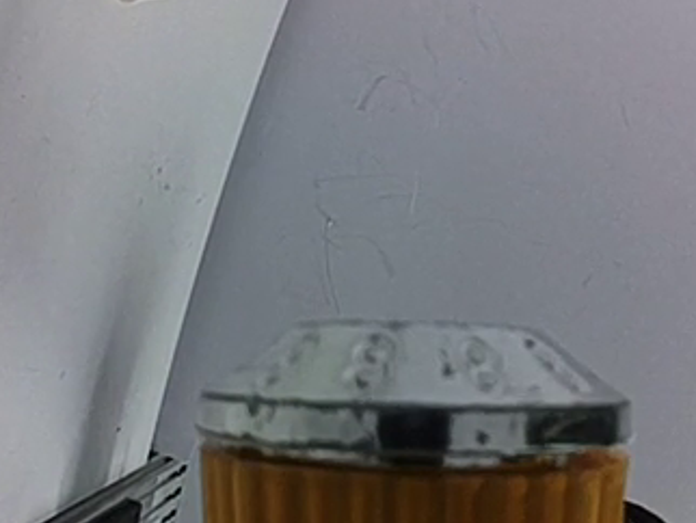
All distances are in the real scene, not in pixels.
Give me the direct distance from pixel 377,55 to pixel 81,472.
50.3 centimetres
Out of pixel 377,55 and pixel 126,217, which is closer in?
pixel 126,217
does the camera sit more than 45 centimetres from pixel 128,299
yes
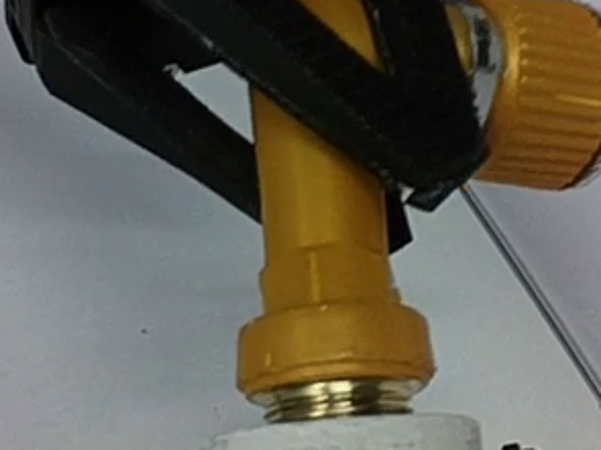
Give me the direct distance from pixel 202,322 to pixel 494,125.
34.4 centimetres
Out of pixel 210,286 and pixel 494,125, which is closer in?
pixel 494,125
does the camera sit more than 20 centimetres from pixel 27,416
yes
